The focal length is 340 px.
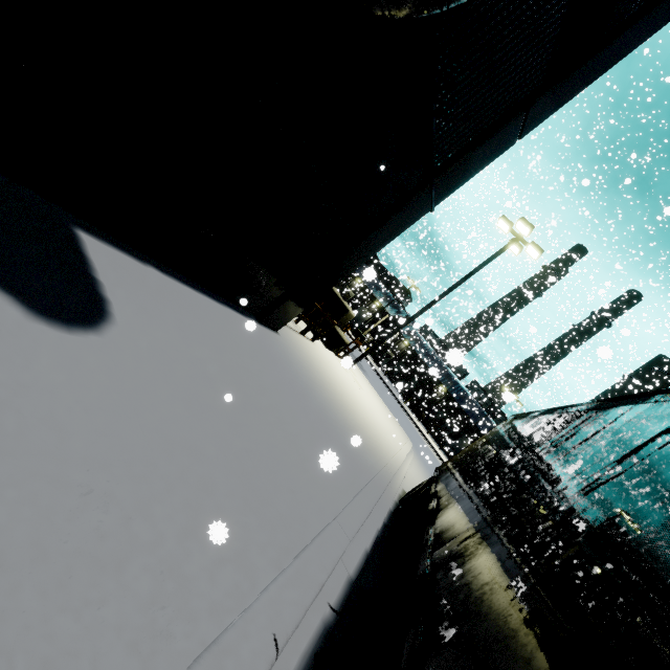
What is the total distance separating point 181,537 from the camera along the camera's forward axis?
227cm

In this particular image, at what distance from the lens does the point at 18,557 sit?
4.93 ft

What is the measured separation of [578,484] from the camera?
2527mm

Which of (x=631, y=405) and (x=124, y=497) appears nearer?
(x=124, y=497)

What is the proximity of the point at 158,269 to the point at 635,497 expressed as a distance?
5.51m

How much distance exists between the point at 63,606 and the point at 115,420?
1166mm

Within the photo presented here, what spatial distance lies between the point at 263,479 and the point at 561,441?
3.44 metres

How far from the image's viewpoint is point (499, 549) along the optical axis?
2395 mm

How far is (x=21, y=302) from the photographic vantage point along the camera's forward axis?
243cm

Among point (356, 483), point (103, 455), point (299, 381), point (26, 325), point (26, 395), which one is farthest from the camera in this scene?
point (299, 381)

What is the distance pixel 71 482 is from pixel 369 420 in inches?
404

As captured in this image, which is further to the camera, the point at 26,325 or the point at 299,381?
the point at 299,381

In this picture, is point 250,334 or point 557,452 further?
point 250,334

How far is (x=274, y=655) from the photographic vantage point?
7.38 feet

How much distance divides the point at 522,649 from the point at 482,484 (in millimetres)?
3449

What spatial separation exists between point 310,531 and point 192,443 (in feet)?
5.63

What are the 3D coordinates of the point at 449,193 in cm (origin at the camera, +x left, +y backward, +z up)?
(-273, -799, 338)

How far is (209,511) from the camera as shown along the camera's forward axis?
2.64m

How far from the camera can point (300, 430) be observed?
215 inches

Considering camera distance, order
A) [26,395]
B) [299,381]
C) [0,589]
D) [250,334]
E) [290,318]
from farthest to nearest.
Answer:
1. [290,318]
2. [299,381]
3. [250,334]
4. [26,395]
5. [0,589]

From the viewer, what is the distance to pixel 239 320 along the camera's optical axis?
6.50m

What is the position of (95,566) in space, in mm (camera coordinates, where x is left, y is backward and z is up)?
(1236, -1731, -1198)

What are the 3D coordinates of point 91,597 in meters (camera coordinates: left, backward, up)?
(1.20, -1.65, -1.29)
